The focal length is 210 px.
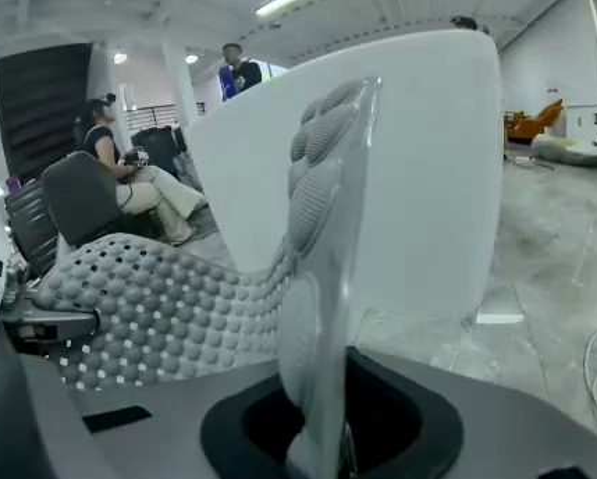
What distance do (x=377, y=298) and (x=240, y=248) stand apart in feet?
1.383

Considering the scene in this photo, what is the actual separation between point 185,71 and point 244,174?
325.5cm

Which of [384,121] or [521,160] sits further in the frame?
[521,160]

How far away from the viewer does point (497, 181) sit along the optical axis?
249 mm

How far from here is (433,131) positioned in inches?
10.30

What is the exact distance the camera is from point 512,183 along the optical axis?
0.985 metres

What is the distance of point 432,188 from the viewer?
0.996ft

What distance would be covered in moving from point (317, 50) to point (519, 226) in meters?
5.760

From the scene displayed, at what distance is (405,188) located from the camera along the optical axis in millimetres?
328

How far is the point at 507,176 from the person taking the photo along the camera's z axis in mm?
1138

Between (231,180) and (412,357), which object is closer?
(412,357)

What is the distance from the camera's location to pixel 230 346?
12.02 inches

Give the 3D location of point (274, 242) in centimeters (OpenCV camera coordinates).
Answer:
(-6.2, 0.9, 55.1)

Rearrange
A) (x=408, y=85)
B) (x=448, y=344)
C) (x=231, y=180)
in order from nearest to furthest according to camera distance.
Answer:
(x=408, y=85), (x=448, y=344), (x=231, y=180)

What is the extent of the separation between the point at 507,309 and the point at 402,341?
0.273 metres

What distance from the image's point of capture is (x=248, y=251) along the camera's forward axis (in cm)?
62.7

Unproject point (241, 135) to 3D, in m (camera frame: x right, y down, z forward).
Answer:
(-0.130, -0.225, 0.440)

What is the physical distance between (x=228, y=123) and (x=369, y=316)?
562 millimetres

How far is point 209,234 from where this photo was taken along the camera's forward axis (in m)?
1.642

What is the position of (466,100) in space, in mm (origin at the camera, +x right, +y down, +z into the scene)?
(235, -209, 213)

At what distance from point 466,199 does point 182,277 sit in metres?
0.494

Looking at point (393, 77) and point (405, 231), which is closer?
point (393, 77)

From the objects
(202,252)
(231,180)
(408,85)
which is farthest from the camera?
(202,252)
